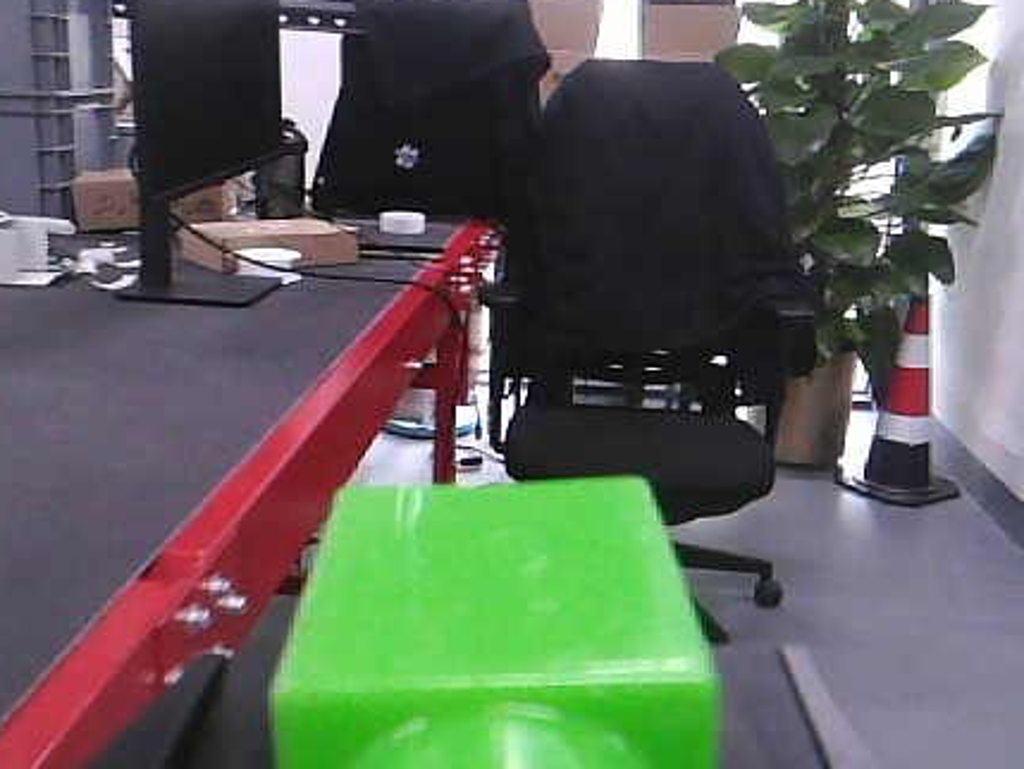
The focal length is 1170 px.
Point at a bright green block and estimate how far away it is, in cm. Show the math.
Location: (495, 696)
Endpoints: (278, 754), (715, 747)
Span in pixels = √((715 - 278)² + (754 - 747)²) = 437 px
Actual span ≈ 3.1 cm
Distance = focal length × actual span / span in pixels = 1170 × 3.1 / 437 = 8.3 cm
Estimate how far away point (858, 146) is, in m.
2.952
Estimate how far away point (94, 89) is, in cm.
223.1
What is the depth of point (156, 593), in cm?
74.1
